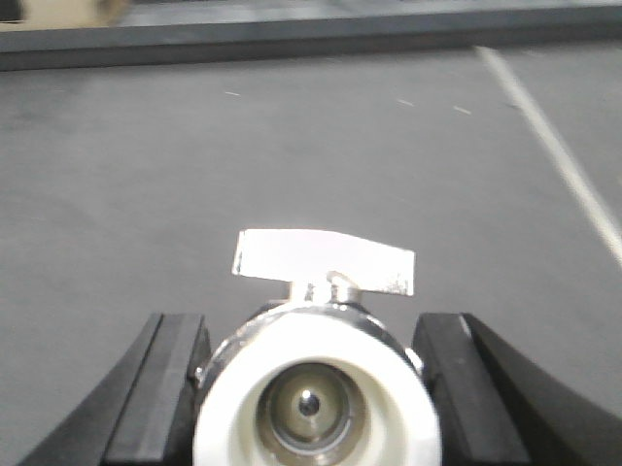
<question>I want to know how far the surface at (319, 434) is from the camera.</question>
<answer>9.7 cm</answer>
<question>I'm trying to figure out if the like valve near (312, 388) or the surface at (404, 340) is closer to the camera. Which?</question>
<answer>the like valve near (312, 388)</answer>
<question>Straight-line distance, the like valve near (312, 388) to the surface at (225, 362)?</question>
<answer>2.2 cm</answer>
